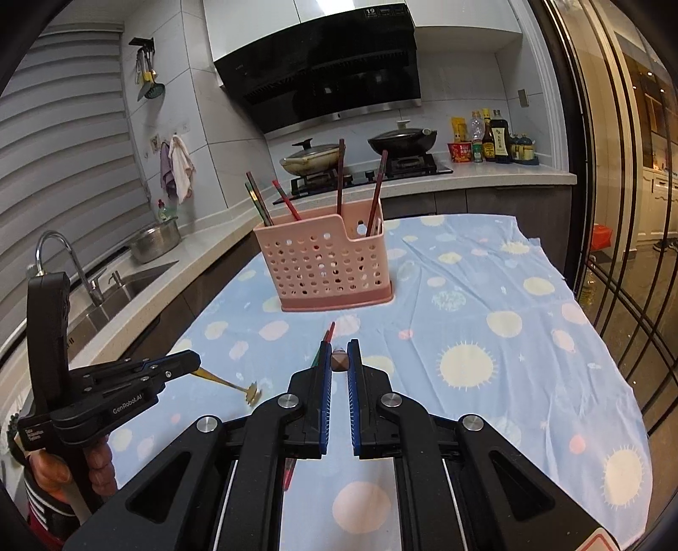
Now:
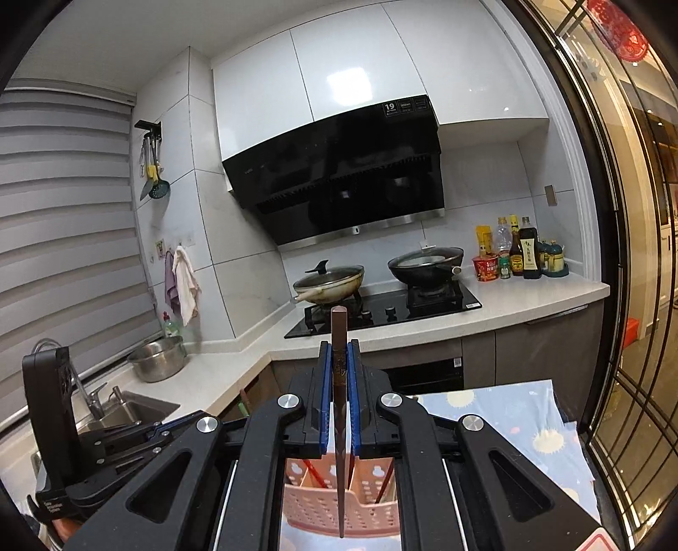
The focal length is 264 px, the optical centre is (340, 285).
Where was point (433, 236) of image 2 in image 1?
[410, 123]
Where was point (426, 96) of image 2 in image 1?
[404, 5]
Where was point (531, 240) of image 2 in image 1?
[501, 129]
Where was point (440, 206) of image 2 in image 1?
[417, 97]
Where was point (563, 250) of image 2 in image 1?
[533, 143]
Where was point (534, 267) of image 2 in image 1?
[505, 153]
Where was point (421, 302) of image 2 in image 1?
[398, 172]
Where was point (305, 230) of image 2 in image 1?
[289, 119]
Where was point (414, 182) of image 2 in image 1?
[393, 78]
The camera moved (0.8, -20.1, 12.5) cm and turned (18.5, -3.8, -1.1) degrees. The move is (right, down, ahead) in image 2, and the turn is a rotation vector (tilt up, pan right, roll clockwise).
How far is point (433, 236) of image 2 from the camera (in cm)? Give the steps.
Same point in image 1: (410, 123)
Lens distortion: too large to triangulate
Estimated depth ≈ 126.6 cm
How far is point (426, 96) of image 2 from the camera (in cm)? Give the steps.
Same point in image 1: (404, 5)
Lens distortion: too large to triangulate
Estimated depth ≈ 74.9 cm
